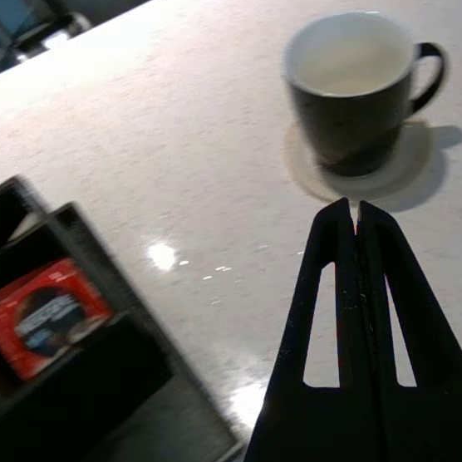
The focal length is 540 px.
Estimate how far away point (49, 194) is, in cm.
45.9
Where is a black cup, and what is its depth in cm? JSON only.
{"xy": [352, 55], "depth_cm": 39.0}
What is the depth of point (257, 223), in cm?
42.8
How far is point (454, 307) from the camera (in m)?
0.37
